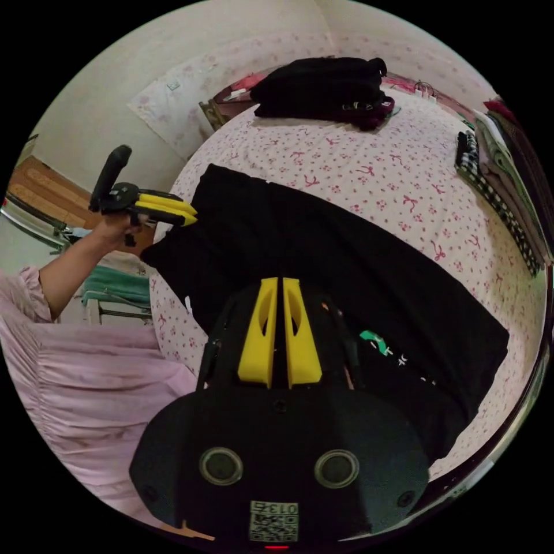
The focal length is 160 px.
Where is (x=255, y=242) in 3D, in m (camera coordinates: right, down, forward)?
(-0.034, -0.060, 0.249)

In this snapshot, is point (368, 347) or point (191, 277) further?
point (191, 277)

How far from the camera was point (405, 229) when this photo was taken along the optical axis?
0.191 meters

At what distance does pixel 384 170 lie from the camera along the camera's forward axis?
0.220 meters

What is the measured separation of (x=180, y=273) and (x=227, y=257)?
0.114 meters

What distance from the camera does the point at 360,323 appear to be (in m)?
0.180

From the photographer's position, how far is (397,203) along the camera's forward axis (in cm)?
20.2

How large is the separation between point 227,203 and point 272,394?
0.331m

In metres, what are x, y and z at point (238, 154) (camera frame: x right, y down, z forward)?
(-0.101, -0.328, 0.341)

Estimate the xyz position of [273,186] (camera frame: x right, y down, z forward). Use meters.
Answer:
(-0.006, -0.172, 0.268)

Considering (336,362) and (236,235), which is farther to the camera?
(236,235)

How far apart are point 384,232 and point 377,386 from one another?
209mm

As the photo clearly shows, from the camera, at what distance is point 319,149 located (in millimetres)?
271

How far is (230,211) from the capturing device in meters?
0.286

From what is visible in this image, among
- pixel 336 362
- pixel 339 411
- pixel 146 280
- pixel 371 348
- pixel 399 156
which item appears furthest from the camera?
pixel 146 280

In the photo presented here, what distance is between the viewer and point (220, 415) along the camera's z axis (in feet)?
0.131

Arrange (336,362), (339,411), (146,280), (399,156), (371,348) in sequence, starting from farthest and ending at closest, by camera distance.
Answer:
(146,280)
(399,156)
(371,348)
(336,362)
(339,411)

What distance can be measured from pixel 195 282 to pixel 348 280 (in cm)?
25.1

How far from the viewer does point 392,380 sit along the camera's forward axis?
0.494ft

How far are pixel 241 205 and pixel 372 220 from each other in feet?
0.753

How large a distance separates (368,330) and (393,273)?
0.271ft

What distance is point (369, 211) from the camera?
0.214 m
